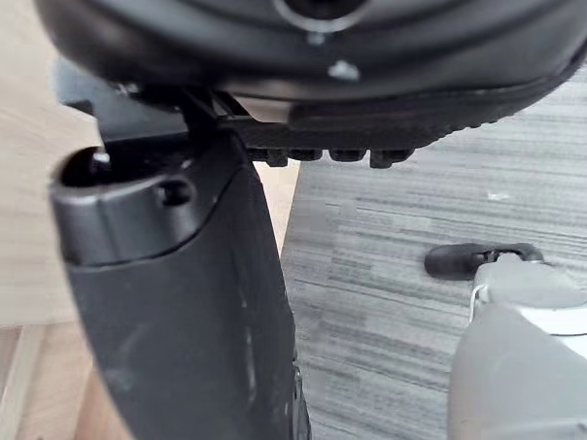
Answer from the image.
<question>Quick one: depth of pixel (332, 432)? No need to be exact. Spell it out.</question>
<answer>twenty-three inches</answer>
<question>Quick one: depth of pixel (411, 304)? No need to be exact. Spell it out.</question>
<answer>twenty-three inches</answer>
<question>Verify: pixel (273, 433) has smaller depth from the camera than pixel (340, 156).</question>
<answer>yes</answer>
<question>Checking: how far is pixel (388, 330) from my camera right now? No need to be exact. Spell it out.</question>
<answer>twenty-four inches</answer>
